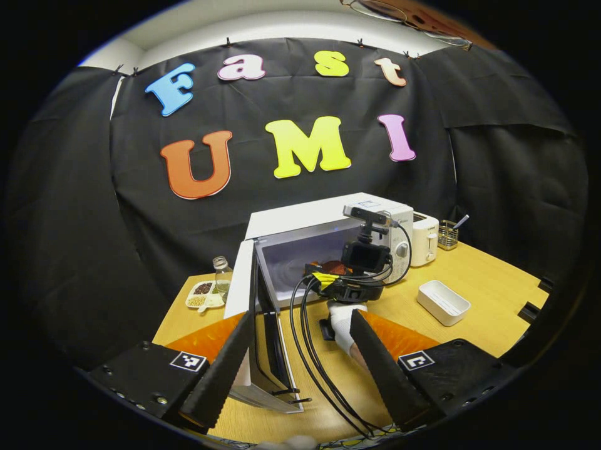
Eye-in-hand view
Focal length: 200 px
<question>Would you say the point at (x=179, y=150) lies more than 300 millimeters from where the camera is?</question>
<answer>yes</answer>
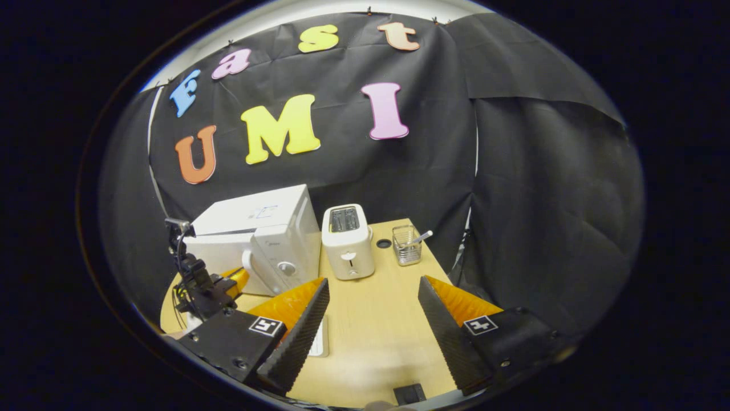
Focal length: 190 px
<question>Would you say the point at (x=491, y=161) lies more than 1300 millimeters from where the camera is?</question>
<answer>no</answer>
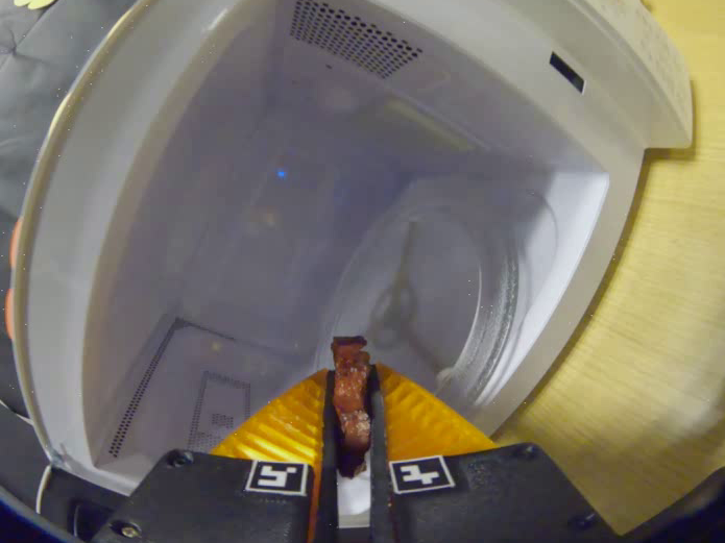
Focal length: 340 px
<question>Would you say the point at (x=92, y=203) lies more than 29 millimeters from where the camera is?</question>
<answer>yes</answer>
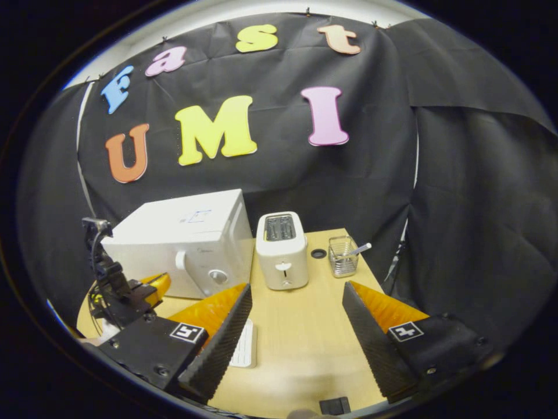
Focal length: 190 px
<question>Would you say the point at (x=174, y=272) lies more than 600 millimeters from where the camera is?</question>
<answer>no</answer>
